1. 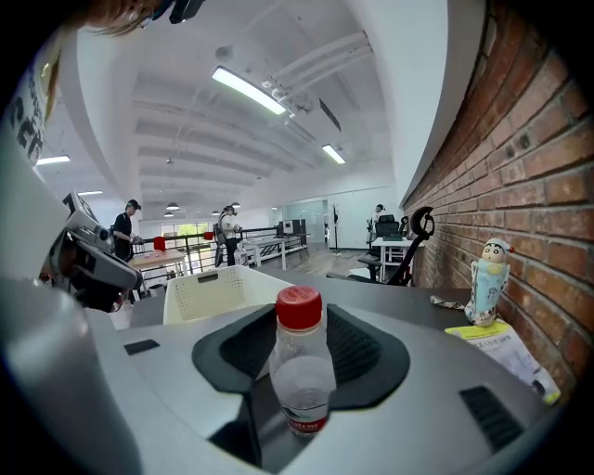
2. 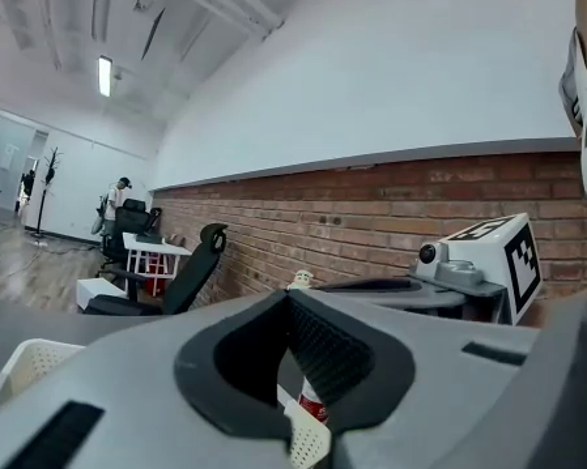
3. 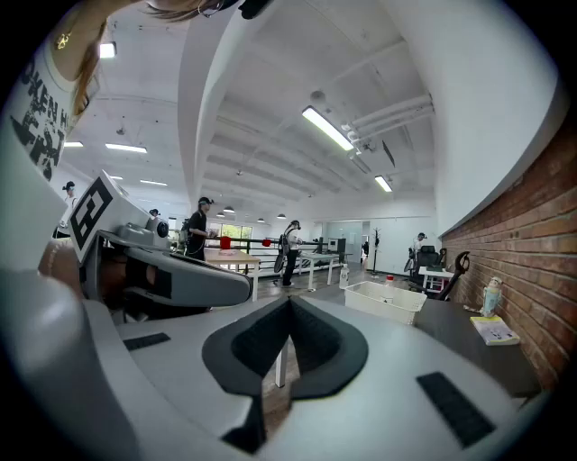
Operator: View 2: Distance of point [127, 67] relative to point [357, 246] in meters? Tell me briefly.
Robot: I get 4.04 m.
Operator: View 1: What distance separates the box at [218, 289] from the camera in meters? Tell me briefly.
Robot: Maybe 0.44 m.
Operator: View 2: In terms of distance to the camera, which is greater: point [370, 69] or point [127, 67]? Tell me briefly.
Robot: Point [127, 67] is more distant.
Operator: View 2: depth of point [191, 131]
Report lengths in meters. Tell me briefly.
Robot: 2.07 m from the camera.
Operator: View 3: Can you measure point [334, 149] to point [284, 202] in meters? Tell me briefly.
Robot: My estimate is 3.78 m.
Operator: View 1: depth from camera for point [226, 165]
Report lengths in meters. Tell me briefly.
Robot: About 4.41 m from the camera.
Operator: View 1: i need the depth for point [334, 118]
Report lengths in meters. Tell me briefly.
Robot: It's 2.08 m away.
